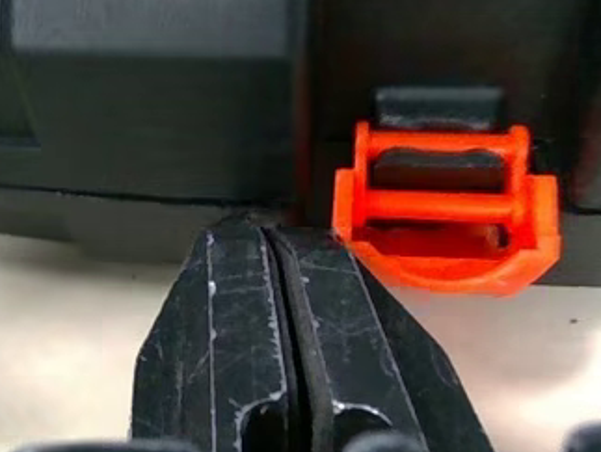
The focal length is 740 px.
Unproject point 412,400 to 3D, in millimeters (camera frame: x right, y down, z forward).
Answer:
(9, 15, 64)

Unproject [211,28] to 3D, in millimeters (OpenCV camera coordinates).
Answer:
(-11, -24, 88)

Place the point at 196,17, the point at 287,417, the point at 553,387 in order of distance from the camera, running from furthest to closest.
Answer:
the point at 553,387
the point at 196,17
the point at 287,417

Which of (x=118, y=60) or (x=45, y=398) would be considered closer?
(x=118, y=60)

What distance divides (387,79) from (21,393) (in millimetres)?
83

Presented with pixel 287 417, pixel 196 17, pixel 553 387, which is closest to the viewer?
pixel 287 417

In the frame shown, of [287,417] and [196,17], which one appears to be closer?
[287,417]

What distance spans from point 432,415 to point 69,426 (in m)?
0.080

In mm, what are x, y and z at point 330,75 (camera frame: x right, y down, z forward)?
(4, -20, 99)

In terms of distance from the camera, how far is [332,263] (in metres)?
0.087

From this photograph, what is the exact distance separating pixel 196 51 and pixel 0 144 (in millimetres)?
37

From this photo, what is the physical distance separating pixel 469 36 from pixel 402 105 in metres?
0.012

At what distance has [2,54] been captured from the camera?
0.091 meters

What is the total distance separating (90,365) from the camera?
0.129 meters

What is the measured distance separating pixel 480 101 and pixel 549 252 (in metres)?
0.021

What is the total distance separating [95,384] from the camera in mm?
127

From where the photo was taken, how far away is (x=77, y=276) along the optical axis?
140 millimetres

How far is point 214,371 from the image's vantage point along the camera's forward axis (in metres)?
0.064

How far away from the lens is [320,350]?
0.066 meters

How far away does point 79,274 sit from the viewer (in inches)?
5.51

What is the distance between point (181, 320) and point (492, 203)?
45 millimetres

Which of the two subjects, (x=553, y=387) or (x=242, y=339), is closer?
(x=242, y=339)

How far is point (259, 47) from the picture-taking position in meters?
0.087
